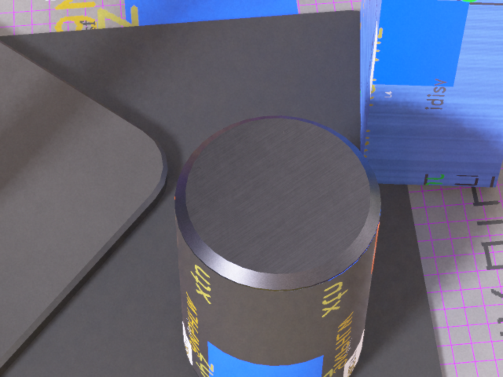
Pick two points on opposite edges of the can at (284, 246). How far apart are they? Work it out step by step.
Real span ≈ 7.1 cm
Edge pixels: (178, 246), (375, 246)
Apparent span = 375 - 178 = 197 px
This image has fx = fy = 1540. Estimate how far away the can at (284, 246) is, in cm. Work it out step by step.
Depth = focal length * real span / apparent span = 1540 * 7.1 / 197 = 55.5 cm
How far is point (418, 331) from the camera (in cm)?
64.1
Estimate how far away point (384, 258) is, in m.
0.660
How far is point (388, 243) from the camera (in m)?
0.664
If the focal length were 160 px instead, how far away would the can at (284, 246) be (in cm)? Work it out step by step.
Depth = focal length * real span / apparent span = 160 * 7.1 / 197 = 5.8 cm
